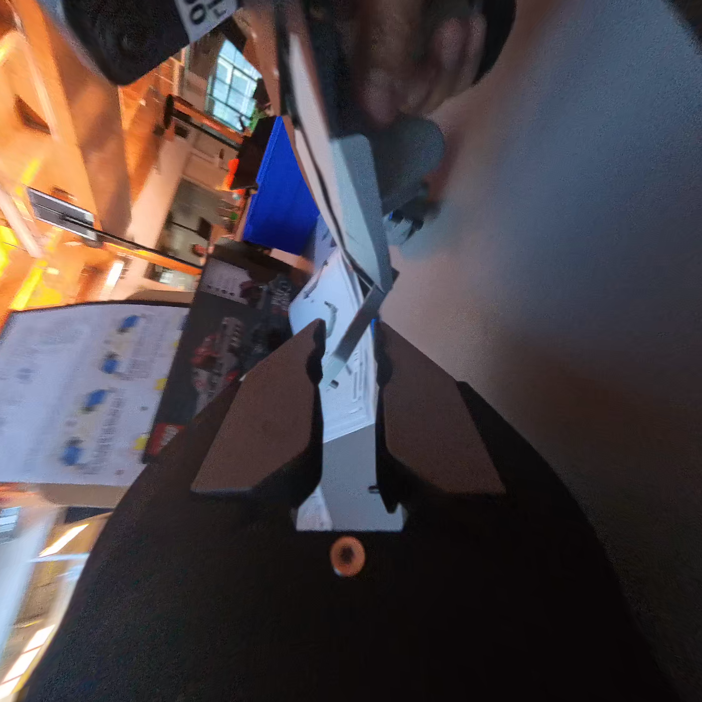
depth check: the spot at (527, 33) vs the spot at (460, 61), which is farther
Options: the spot at (460, 61) | the spot at (527, 33)
Answer: the spot at (527, 33)
depth check: the spot at (674, 508) vs the spot at (60, 92), which is farther
Options: the spot at (60, 92) | the spot at (674, 508)
Answer: the spot at (60, 92)
depth check: the spot at (70, 127) vs the spot at (623, 560), which is farther
Options: the spot at (623, 560) | the spot at (70, 127)
Answer: the spot at (70, 127)
